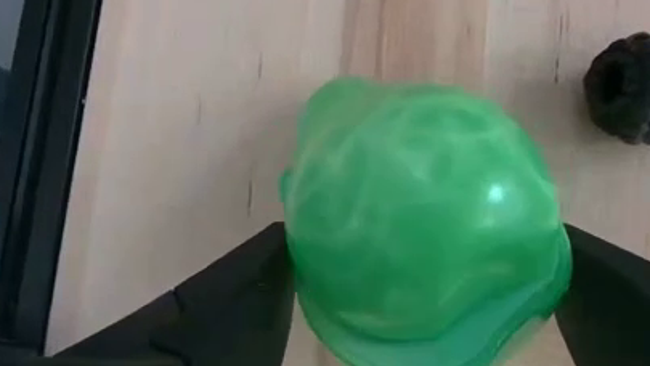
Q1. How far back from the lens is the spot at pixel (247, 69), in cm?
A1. Its depth is about 13.1 centimeters.

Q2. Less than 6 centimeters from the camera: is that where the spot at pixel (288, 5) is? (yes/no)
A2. no

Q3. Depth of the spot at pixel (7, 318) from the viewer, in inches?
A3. Close to 5.3 inches.

